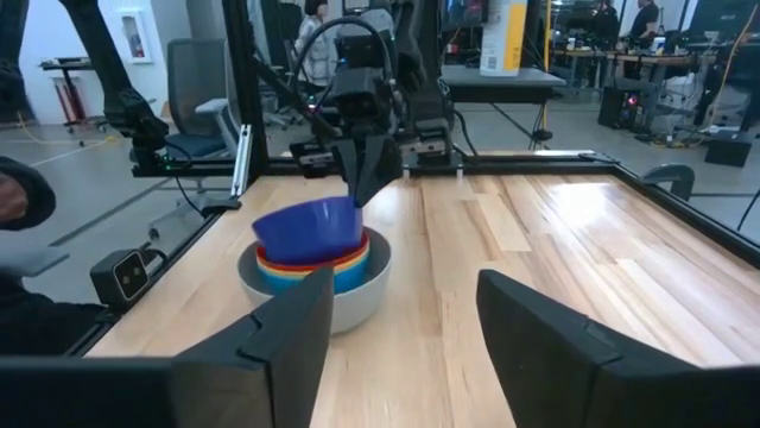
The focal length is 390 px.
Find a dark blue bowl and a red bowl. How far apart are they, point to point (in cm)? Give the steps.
Dark blue bowl: pixel (310, 232), depth ≈ 36.3 cm
Red bowl: pixel (289, 268), depth ≈ 35.8 cm
Gap across the image ≈ 3.8 cm
Depth gap = 36.3 - 35.8 = 0.5 cm
Distance = sqrt(gap across the image^2 + depth gap^2) = sqrt(3.8^2 + 0.5^2) = 3.8 cm
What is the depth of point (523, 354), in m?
0.080
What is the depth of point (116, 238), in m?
2.396
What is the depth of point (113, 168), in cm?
366.2
